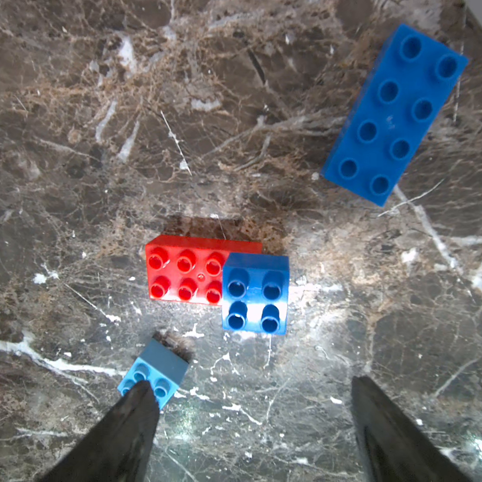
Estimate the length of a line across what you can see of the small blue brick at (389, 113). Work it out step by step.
Physical size ≈ 3.3 cm
Edges: (358, 96), (425, 134)
Size in the image = sqrt((425 - 358)^2 + (134 - 96)^2) = 77 px
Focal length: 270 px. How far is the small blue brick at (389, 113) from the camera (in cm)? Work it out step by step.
Depth = focal length * physical size / size in the image = 270 * 3.3 / 77 = 11.6 cm
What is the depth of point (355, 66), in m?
0.132
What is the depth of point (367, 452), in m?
0.084
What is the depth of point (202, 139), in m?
0.149
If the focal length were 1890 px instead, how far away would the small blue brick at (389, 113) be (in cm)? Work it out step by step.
Depth = focal length * physical size / size in the image = 1890 * 3.3 / 77 = 81.0 cm
